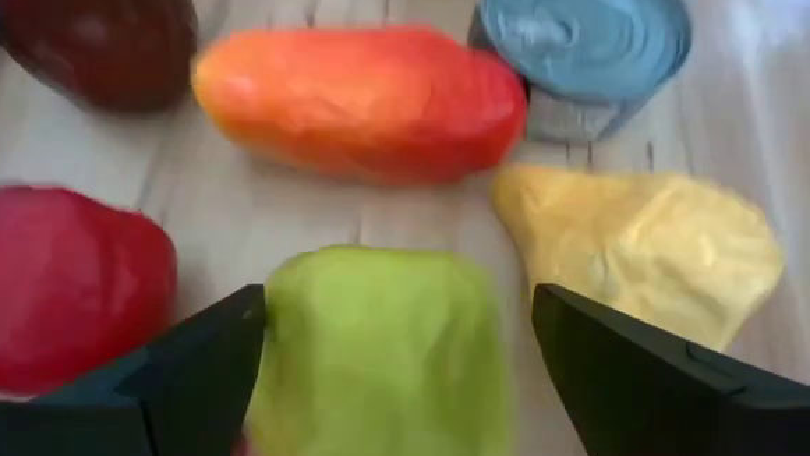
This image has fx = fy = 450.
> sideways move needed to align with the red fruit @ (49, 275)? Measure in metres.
left 0.092
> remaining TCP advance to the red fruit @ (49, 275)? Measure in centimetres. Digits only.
0.6
